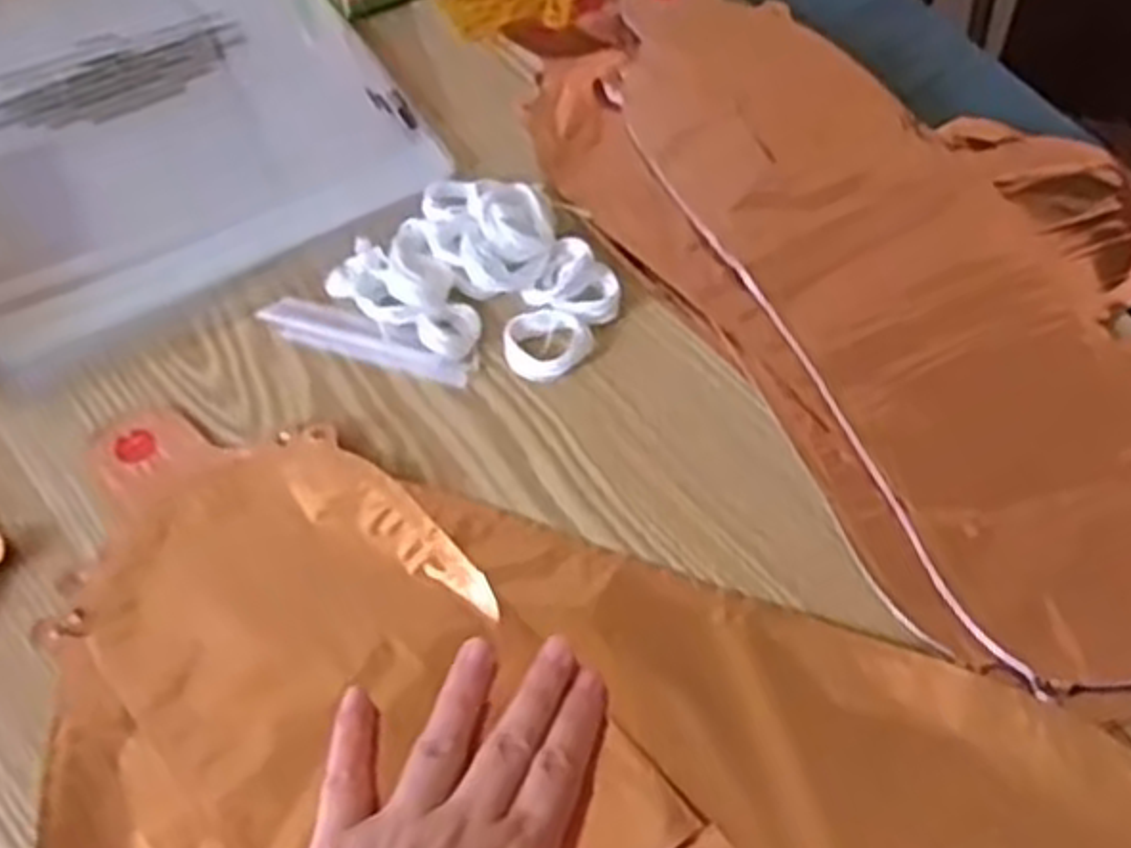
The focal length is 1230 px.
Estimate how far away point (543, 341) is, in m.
0.50
